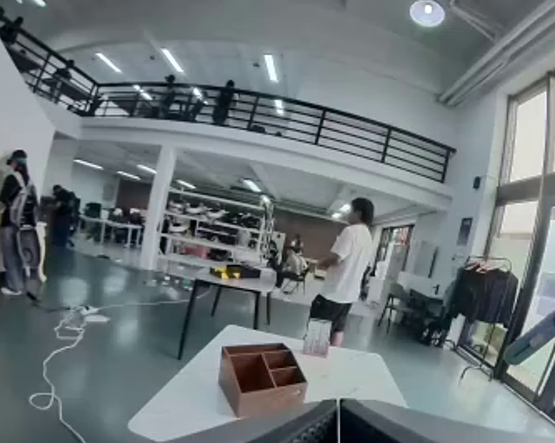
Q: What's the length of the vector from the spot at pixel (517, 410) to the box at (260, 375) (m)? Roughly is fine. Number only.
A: 2.92
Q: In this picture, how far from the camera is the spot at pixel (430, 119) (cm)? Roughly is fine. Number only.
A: 459
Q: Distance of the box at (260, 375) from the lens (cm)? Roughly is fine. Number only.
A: 60
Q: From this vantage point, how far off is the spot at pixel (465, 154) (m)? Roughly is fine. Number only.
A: 3.98
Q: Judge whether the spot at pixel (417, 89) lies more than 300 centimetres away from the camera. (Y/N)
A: Y
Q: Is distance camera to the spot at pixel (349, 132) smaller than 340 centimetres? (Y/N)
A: N
